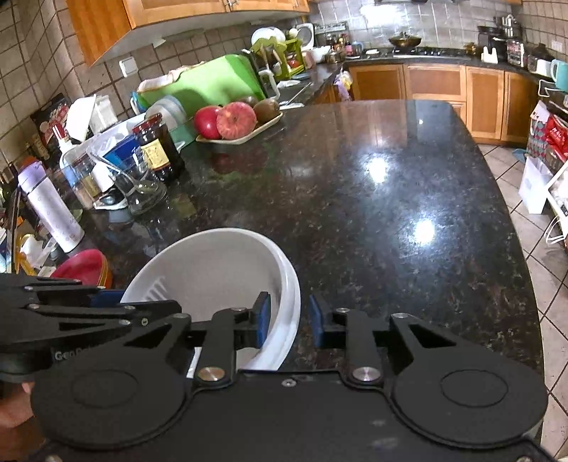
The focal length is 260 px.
Prompt: Work out how far the surface at (413, 274) is from the camera's viewpoint.
Response: 20.1 centimeters.

Prompt: The surface at (500, 106) or the surface at (506, 309): which one is nearer the camera?
Response: The surface at (506, 309).

Prompt: From this vantage point, how far off is the surface at (352, 162)?
Response: 35.0 centimeters.

Prompt: What's the distance from my viewpoint to the surface at (320, 18)?
Response: 216.9 centimeters.

Prompt: What distance is the surface at (343, 279) from the camera at?
Response: 21.7 centimeters.

Prompt: Looking at this photo, what's the depth of the surface at (290, 312)?
Response: 11.9 centimeters.

